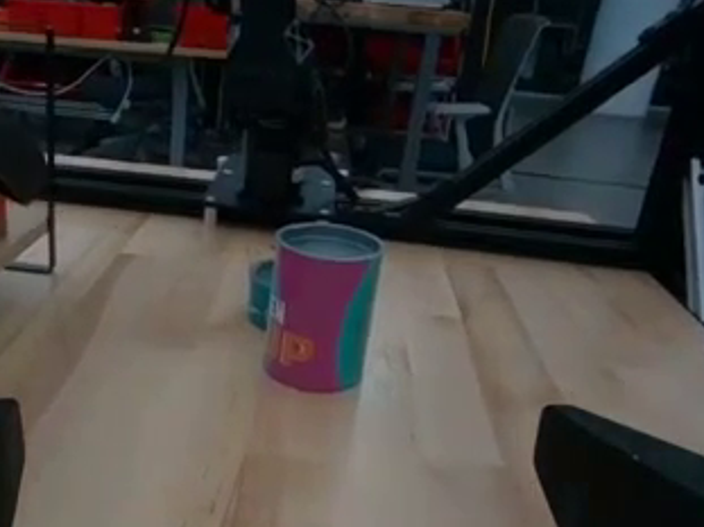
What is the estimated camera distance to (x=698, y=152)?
682 mm

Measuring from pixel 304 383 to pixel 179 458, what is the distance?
0.100m

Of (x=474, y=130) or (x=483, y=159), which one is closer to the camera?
(x=483, y=159)

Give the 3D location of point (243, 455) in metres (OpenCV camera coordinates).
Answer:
(-0.055, 0.097, 0.362)

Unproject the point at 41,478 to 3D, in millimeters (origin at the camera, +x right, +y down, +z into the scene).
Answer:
(-144, 100, 318)

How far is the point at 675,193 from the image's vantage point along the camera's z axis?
0.691m

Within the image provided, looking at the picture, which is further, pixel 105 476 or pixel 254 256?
pixel 254 256

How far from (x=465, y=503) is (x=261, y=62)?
0.427m

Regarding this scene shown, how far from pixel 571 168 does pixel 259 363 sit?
4011 millimetres

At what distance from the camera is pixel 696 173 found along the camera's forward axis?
26.68 inches

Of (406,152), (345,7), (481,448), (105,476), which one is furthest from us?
(406,152)

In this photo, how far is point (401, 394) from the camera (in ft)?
1.459

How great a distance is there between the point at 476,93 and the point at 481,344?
8.755 feet

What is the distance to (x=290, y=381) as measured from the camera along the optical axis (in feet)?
1.412

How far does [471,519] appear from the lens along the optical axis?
1.138ft

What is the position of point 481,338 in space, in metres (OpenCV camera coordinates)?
(0.088, 0.053, 0.535)

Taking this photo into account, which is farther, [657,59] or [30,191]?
[657,59]

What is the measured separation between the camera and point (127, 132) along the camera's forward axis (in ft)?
11.045

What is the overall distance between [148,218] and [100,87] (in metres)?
2.931

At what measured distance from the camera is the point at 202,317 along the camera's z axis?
500mm

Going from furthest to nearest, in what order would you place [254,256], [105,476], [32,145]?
[254,256], [105,476], [32,145]

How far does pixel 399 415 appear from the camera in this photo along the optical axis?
16.62 inches

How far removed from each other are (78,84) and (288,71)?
296.9cm
